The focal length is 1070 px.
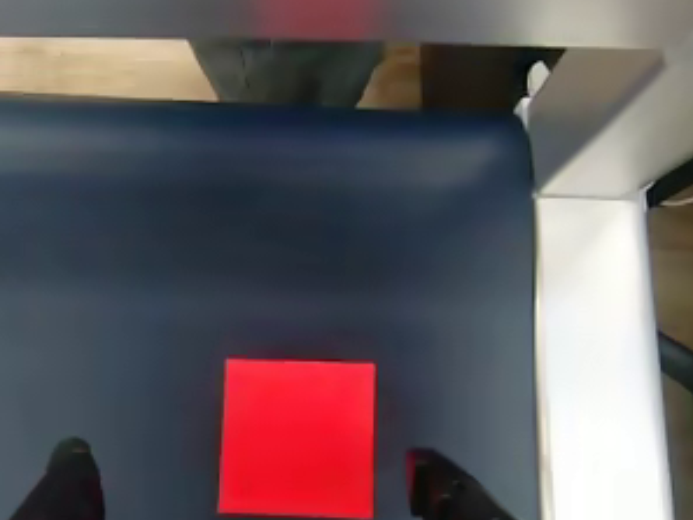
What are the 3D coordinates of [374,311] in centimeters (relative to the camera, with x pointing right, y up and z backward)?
(0.6, -1.1, -22.3)

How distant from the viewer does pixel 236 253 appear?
0.731 ft

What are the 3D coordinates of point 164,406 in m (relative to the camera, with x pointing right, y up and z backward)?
(-0.037, -0.030, -0.215)

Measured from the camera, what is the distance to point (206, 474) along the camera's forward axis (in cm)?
21.3

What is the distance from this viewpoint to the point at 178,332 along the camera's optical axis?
0.22m

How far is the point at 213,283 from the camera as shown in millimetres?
221

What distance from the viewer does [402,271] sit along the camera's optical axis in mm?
225

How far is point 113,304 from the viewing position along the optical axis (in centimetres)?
21.9

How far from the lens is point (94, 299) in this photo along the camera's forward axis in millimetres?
219

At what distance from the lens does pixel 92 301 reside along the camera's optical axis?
0.717 ft

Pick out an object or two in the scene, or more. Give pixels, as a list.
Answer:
- red cube (297, 439)
- white table frame post (591, 381)

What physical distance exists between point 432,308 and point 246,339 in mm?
40
